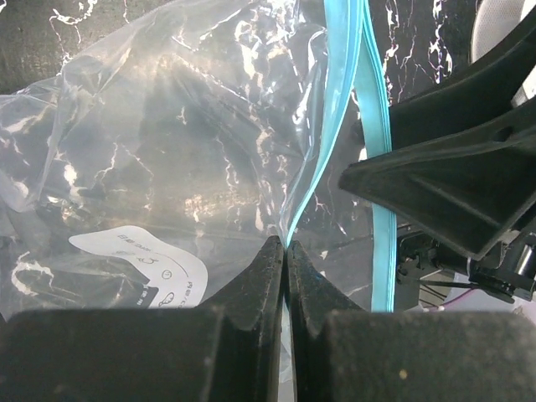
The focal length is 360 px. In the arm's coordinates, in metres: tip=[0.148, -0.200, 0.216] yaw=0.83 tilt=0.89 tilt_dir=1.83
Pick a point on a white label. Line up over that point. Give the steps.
White label: pixel (174, 270)
Going straight down, the gripper lands at: (159, 194)
Error right in the image: about 0.011 m
Error up in the image: about -0.073 m
Image right, in the arm's axes = (cos(yaw), sin(yaw)) = (cos(0.83), sin(0.83)) = (0.675, 0.738)
Image up, in the arm's axes = (-sin(yaw), cos(yaw)) = (-0.738, 0.675)
Move = error right * image right + error up * image up = 0.011 * (0.675, 0.738) + (-0.073) * (-0.738, 0.675) = (0.061, -0.041) m
Goal = tip + move = (0.148, -0.200) + (0.061, -0.041) = (0.209, -0.241) m
Distance to move = sqrt(0.061^2 + (-0.041)^2) = 0.073 m
Lined up before moving (within 0.02 m)? 0.073 >= 0.02, so no
